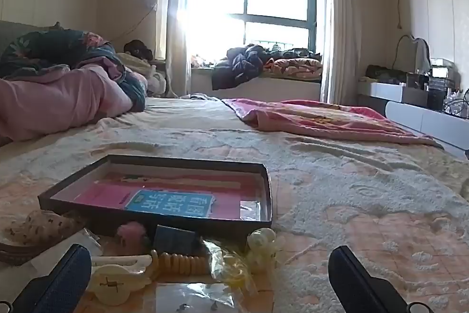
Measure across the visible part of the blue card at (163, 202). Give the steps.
Physical span ≈ 12.2 cm
Edge pixels: (130, 200), (211, 206)
Span in the image = √((211 − 130)² + (206 − 200)²) = 81 px
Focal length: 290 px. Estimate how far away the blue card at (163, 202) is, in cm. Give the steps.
Depth = focal length × physical span / span in the image = 290 × 12.2 / 81 = 43.7 cm
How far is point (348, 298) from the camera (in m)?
0.087
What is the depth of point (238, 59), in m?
2.915
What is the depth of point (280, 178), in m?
0.560
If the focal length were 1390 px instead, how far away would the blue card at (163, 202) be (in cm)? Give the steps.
Depth = focal length × physical span / span in the image = 1390 × 12.2 / 81 = 209.4 cm
